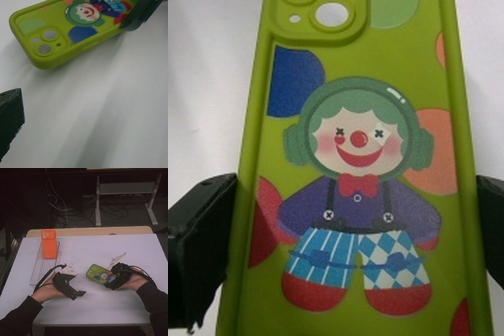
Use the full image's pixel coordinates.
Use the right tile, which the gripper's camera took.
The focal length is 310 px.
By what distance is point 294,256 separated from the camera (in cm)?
7.9

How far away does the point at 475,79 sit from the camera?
0.549 ft

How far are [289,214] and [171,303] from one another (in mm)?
33

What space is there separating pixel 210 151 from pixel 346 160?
89mm

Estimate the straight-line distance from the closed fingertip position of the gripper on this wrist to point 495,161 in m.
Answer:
0.084

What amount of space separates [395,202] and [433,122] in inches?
1.03

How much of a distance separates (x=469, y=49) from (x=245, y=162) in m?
0.149

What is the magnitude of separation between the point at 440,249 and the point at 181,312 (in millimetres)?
62

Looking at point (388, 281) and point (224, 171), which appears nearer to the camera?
point (388, 281)

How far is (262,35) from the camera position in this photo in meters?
0.096

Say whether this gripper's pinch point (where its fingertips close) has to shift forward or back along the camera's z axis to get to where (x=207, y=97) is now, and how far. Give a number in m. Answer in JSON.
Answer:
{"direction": "forward", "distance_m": 0.044}

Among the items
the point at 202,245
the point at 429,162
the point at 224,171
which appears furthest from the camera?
the point at 224,171

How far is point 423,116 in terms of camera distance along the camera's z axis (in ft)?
0.293

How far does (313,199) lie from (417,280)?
0.111 feet

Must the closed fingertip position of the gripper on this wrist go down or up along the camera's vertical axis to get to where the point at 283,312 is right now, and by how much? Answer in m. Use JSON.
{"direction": "down", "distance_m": 0.030}

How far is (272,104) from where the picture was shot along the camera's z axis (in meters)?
0.090

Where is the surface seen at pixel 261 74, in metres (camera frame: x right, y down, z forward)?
(-0.023, -0.028, 0.092)

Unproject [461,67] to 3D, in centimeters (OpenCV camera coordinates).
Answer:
(3.8, -3.0, 9.4)

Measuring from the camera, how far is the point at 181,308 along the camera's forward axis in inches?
2.38

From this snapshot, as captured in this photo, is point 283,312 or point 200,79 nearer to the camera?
point 283,312

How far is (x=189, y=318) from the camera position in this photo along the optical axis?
6.2 cm

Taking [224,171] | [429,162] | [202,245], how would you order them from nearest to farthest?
[202,245]
[429,162]
[224,171]

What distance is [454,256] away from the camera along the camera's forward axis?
8.0 centimetres

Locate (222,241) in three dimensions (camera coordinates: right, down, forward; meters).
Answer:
(-0.028, 0.018, 0.074)

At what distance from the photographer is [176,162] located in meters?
0.144

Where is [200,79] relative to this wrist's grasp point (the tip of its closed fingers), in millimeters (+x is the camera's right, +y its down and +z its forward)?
(-76, -54, 47)

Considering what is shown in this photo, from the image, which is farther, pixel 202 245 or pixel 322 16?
pixel 322 16
